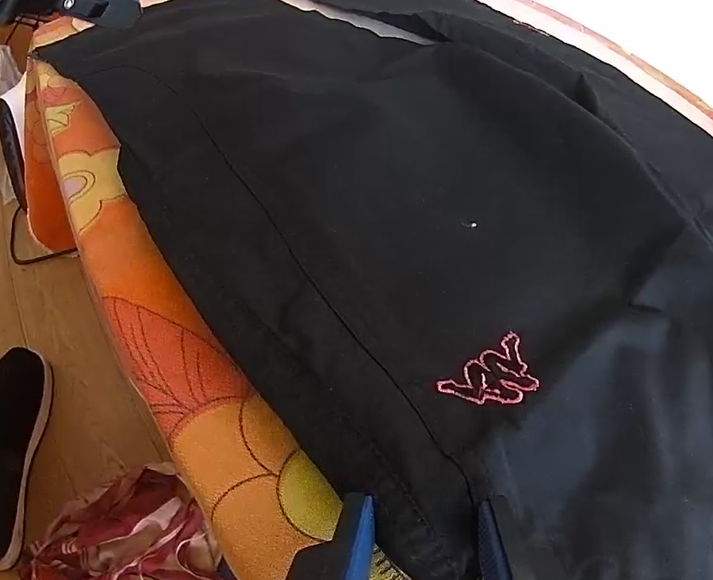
- Give me the range from the camera to the spot at 613,544.
- Around 122 millimeters.
- What's the length of the vector from the spot at 501,402 to the spot at 358,236?
- roughly 85 millimeters
- How far away does the spot at 299,296 sit from the point where this was shot?
- About 169 millimeters from the camera.
- What's the 3D distance the spot at 242,166 to the spot at 241,283?
- Approximately 71 millimeters.
- depth of the spot at 358,236
- 193 millimeters from the camera.
- Estimate the distance between the camera and the spot at 501,402.
- Depth: 150 millimeters.
- Checking: how far is the spot at 241,283 from my camera right now?
- Depth: 172 millimeters.
- Tell me if the spot at 242,166 is beyond 490 millimeters from the camera.
- No
